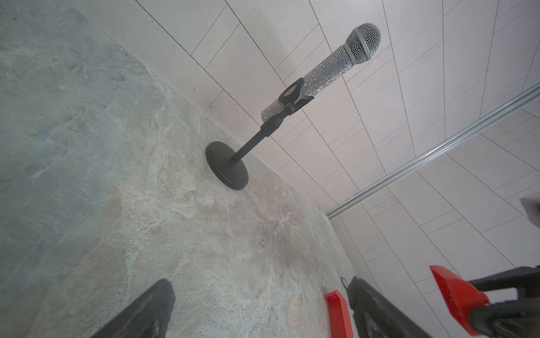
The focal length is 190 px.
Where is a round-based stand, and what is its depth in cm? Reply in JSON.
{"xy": [231, 173], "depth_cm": 36.6}
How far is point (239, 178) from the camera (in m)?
0.378
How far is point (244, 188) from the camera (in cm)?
39.9
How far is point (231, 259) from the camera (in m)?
0.259
